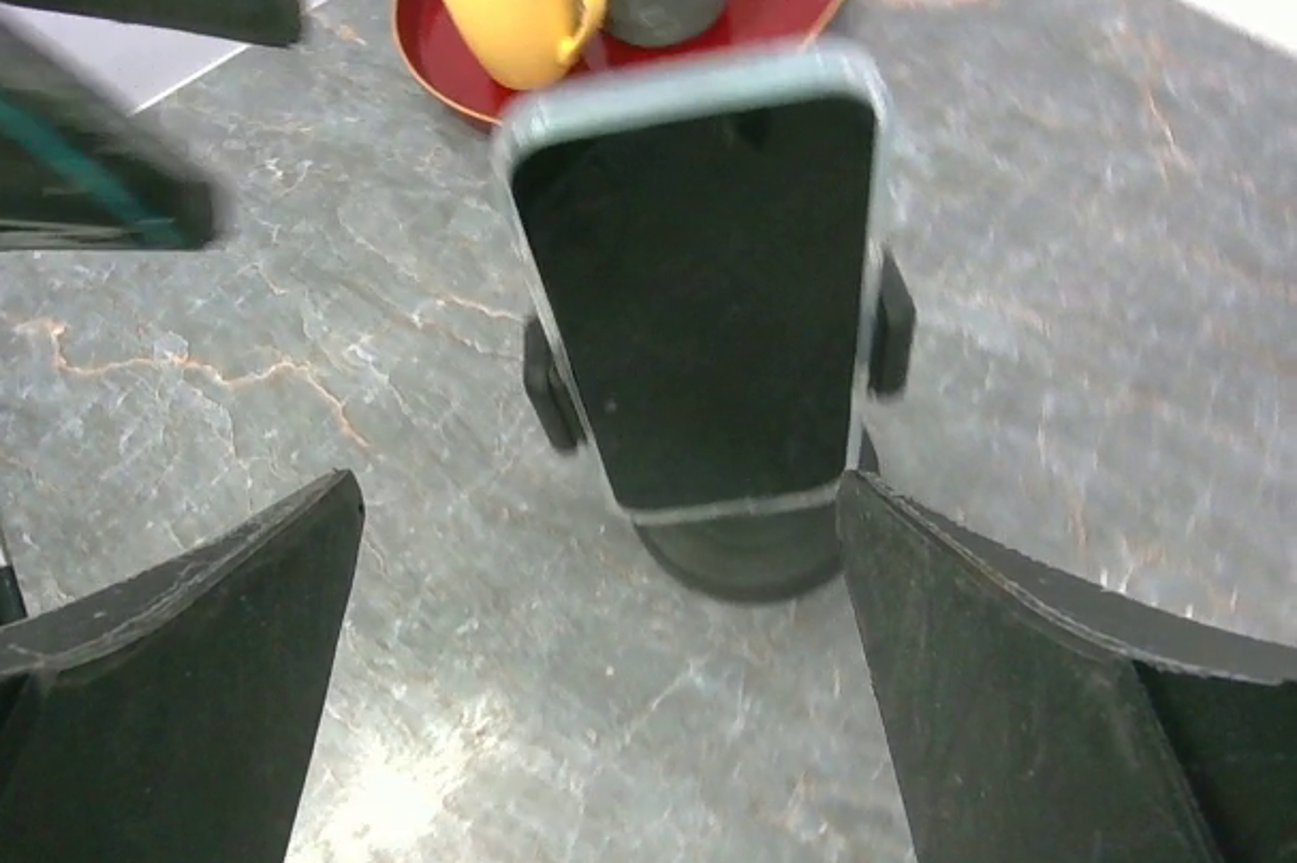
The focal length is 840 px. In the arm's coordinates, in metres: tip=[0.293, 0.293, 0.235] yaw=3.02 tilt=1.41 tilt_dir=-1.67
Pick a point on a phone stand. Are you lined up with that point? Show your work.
Phone stand: at (748, 558)
Spot straight below the gripper: (694, 714)
Offset right in the picture ≈ 0.027 m
Offset up in the picture ≈ 0.057 m
Picture right, in the arm's axes = (cos(yaw), sin(yaw)) = (cos(3.02), sin(3.02)) = (-0.993, 0.121)
Picture up, in the arm's axes = (-sin(yaw), cos(yaw)) = (-0.121, -0.993)
Move = offset right × picture right + offset up × picture up = 0.027 × (-0.993, 0.121) + 0.057 × (-0.121, -0.993) = (-0.034, -0.053) m
New position = tip + move = (0.293, 0.293) + (-0.034, -0.053) = (0.259, 0.240) m
Distance to move = √((-0.034)² + (-0.053)²) = 0.063 m
Lined up (within 0.02 m)? 0.063 ≥ 0.02, so no
